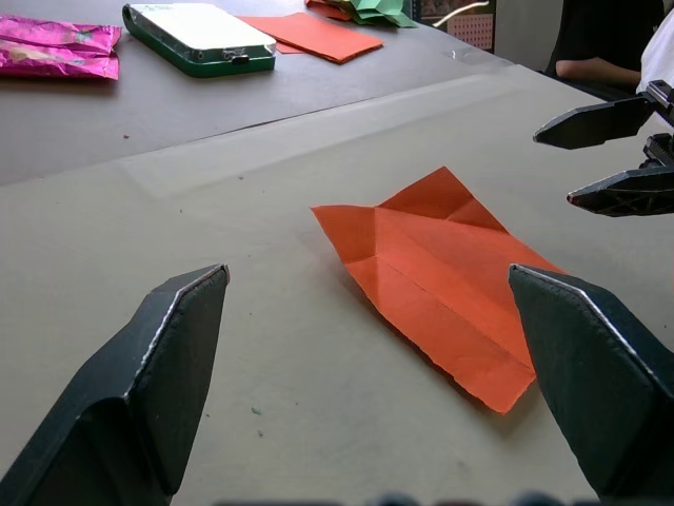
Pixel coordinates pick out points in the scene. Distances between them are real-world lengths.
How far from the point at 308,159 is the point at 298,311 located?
159mm

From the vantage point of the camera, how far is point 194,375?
7.8 cm

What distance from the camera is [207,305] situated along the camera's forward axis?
3.50 inches

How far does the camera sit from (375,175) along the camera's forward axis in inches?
13.20

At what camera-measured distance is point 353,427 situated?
0.18m

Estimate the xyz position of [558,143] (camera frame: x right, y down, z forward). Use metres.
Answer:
(0.150, -0.073, 0.280)

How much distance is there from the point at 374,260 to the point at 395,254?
0.051ft

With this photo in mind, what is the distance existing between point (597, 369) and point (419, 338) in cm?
14.4

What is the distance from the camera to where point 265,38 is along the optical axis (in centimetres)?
44.4

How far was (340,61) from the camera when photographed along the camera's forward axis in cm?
51.2

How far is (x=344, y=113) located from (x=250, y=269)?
0.24 meters

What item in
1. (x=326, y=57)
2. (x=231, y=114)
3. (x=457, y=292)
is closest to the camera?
(x=457, y=292)

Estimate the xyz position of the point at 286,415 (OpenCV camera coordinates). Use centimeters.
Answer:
(-2.2, 7.1, 17.9)

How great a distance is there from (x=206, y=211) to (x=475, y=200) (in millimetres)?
184

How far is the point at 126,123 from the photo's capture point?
33.4 cm

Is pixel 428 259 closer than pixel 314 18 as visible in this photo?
Yes

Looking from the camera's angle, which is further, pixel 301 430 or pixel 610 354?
pixel 301 430

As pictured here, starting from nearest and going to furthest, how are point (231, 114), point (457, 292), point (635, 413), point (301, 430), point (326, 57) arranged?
1. point (635, 413)
2. point (301, 430)
3. point (457, 292)
4. point (231, 114)
5. point (326, 57)

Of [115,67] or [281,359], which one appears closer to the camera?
[281,359]

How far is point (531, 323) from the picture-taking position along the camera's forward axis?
95 mm

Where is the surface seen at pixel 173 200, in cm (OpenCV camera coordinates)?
(-11.0, -3.4, 27.7)

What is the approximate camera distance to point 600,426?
68 millimetres

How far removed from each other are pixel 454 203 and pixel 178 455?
255 millimetres
